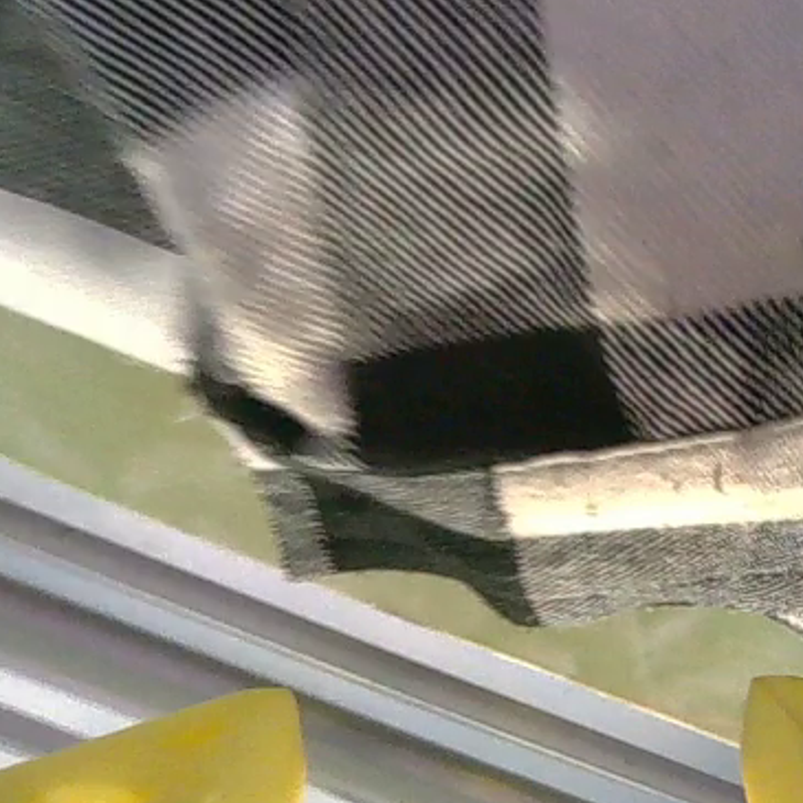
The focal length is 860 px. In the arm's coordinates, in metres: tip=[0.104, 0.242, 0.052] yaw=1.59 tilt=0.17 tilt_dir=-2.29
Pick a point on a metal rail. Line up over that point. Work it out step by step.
Metal rail: pixel (128, 542)
Spot straight below the gripper: (542, 607)
Offset right in the picture: about -0.082 m
Offset up in the picture: about -0.011 m (measured parallel to the ground, though from here the point appears above the landing spot)
Picture right, in the arm's axes = (cos(yaw), sin(yaw)) = (cos(1.59), sin(1.59)) = (-0.019, 1.000)
Picture up, in the arm's axes = (-sin(yaw), cos(yaw)) = (-1.000, -0.019)
Move = offset right * picture right + offset up * picture up = -0.082 * (-0.019, 1.000) + (-0.011) * (-1.000, -0.019) = (0.013, -0.082) m
Goal = tip + move = (0.104, 0.242) + (0.013, -0.082) = (0.117, 0.160) m
Distance to move = sqrt(0.013^2 + (-0.082)^2) = 0.083 m
Lined up already (within 0.02 m)? 0.083 >= 0.02, so no
